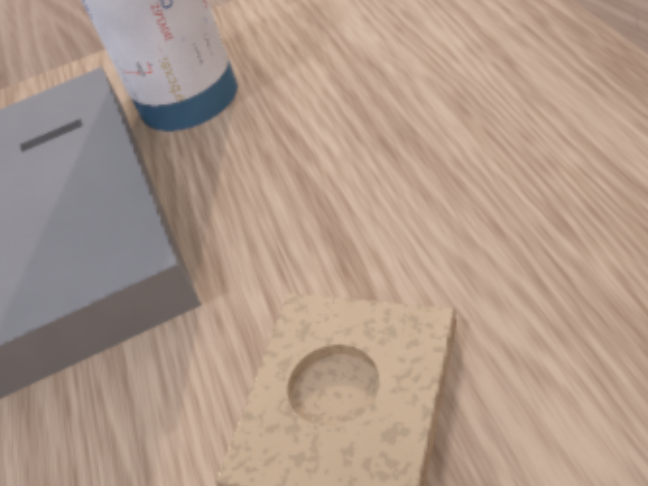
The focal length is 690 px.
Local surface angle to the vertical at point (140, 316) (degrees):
0 degrees
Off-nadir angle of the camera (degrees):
45 degrees
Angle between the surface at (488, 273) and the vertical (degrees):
90 degrees
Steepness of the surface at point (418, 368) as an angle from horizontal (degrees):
0 degrees
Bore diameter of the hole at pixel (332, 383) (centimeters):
3 cm
